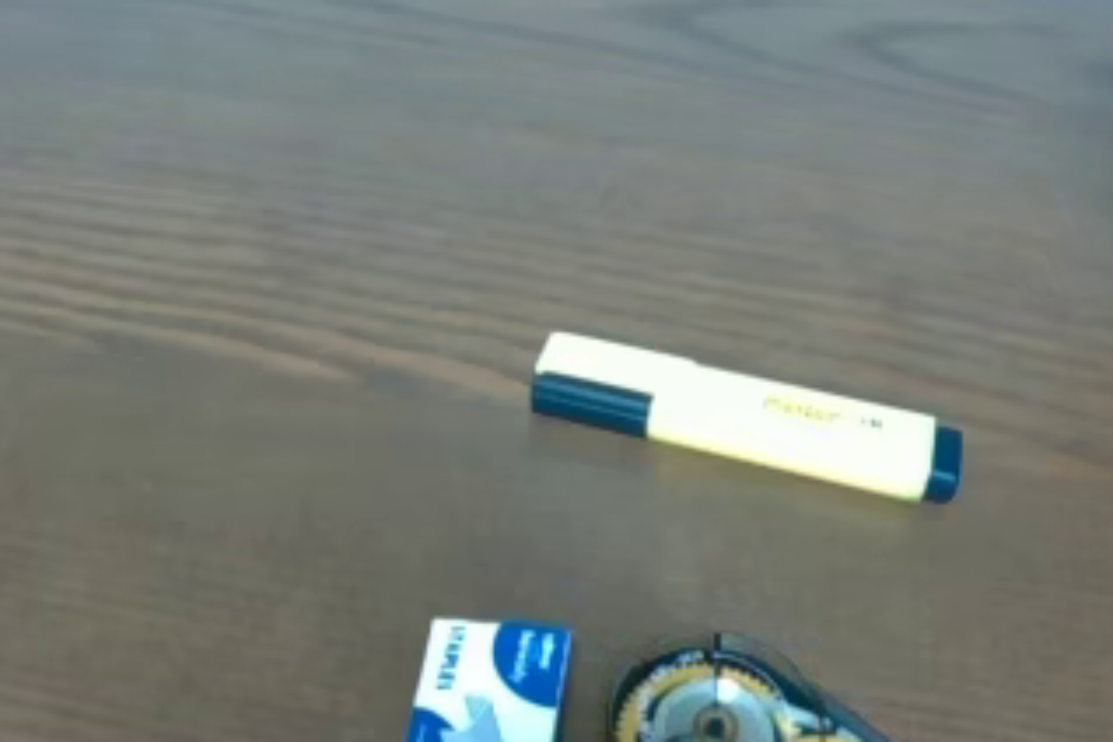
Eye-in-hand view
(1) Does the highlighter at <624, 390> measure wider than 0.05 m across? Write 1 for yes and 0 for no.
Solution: 0
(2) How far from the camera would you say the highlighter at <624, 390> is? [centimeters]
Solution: 30.8 cm from the camera.
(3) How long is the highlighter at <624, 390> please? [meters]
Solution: I make the highlighter at <624, 390> about 0.117 m.
